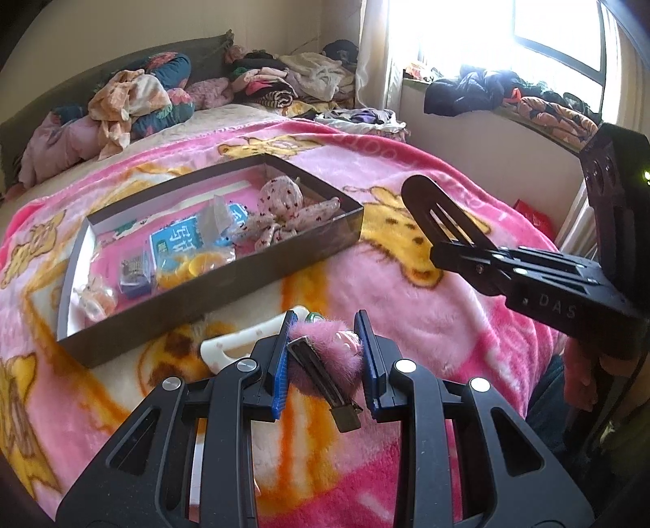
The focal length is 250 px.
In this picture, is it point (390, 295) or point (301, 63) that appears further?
point (301, 63)

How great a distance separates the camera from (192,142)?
569mm

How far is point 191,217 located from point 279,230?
0.435 ft

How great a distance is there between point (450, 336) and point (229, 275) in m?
0.179

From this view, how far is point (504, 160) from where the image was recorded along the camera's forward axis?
3.699 ft

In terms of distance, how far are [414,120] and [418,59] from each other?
984 millimetres

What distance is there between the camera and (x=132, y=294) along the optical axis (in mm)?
177

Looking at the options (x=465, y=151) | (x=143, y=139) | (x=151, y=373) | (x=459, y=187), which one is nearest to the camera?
(x=151, y=373)

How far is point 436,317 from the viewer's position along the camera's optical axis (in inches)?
7.59

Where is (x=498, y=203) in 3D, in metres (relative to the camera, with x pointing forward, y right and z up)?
(0.374, 0.323, 0.102)

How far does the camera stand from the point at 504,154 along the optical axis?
3.640ft

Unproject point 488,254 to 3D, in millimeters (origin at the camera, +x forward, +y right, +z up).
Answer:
(128, 99, 3)

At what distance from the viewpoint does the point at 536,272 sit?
0.089 m

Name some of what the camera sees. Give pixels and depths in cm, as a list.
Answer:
- blue packet (179, 239): 24.4 cm
- shallow dark box (227, 284): 17.9 cm
- fluffy pink clip (328, 353): 8.8 cm

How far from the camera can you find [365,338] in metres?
0.098

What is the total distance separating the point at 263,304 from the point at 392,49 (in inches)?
74.51

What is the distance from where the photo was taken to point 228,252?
0.709 ft

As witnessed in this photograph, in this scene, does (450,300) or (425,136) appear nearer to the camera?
(450,300)
